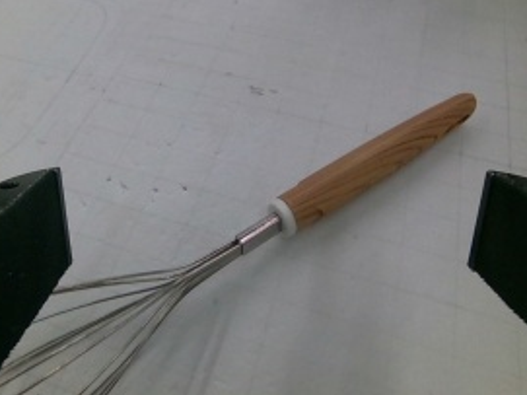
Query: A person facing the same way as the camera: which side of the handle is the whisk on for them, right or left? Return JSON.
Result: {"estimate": "left"}
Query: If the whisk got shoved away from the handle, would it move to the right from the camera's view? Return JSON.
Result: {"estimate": "no"}
